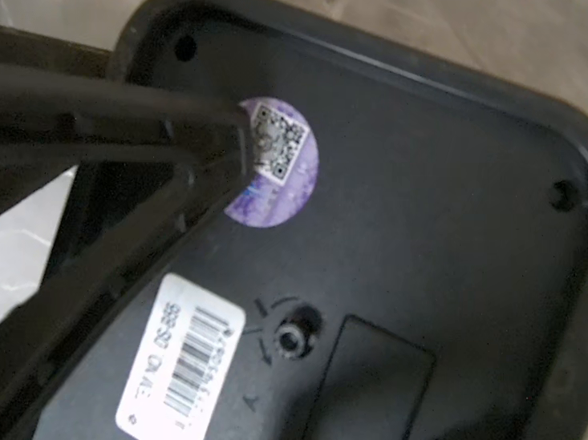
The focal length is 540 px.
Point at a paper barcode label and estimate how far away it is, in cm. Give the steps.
Location: (196, 324)
Endpoints: (135, 355), (220, 385)
Span in the image = √((220 - 135)² + (385 - 355)²) = 90 px
Physical span ≈ 1.9 cm
Distance = focal length · physical span / span in the image = 540 · 1.9 / 90 = 11.4 cm
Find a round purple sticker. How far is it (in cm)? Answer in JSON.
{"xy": [281, 183], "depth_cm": 10.3}
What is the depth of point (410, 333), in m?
0.096
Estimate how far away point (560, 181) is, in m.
0.091
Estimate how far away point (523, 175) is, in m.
0.092
